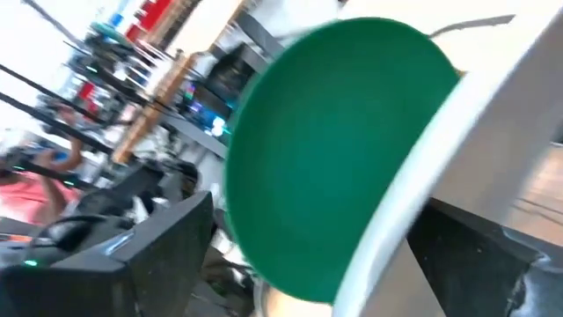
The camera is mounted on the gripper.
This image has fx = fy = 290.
Is the dark green plate located at (340, 104) beyond where the jaws end up after a 29 centimeters advance along their pointing direction? Answer: No
For the fingers to point straight at the dark green plate located at (340, 104), how much horizontal and vertical travel is needed? Answer: 3.6 centimeters right, 1.7 centimeters up
